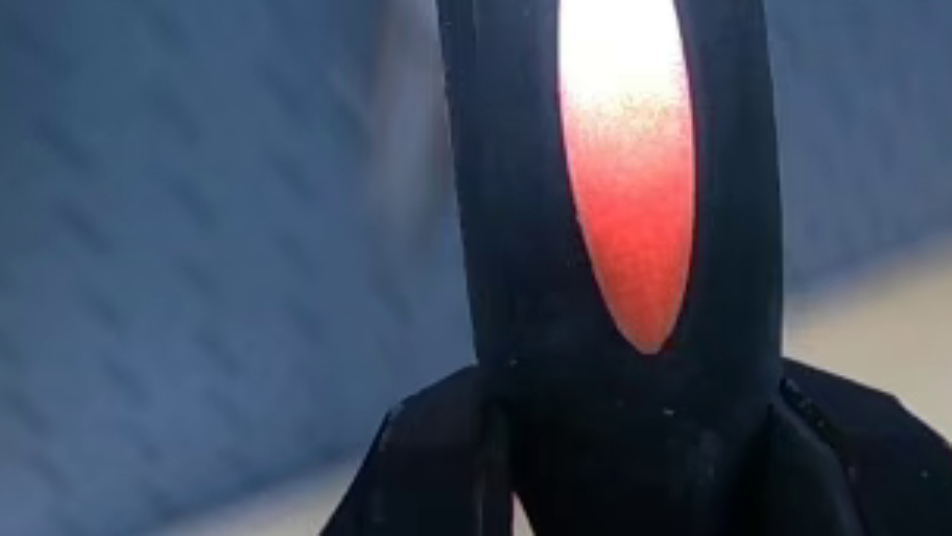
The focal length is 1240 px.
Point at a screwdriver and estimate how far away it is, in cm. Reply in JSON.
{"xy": [612, 293], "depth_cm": 8.7}
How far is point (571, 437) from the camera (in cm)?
9.1
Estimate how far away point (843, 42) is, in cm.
36.8
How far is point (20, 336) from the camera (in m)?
0.303
